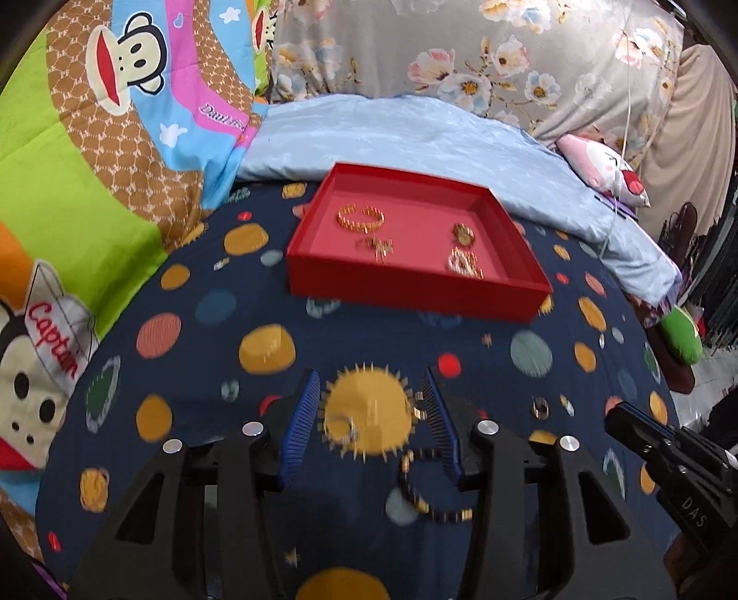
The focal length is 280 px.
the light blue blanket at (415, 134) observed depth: 645 millimetres
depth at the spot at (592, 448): 164 millimetres
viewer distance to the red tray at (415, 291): 236 millimetres
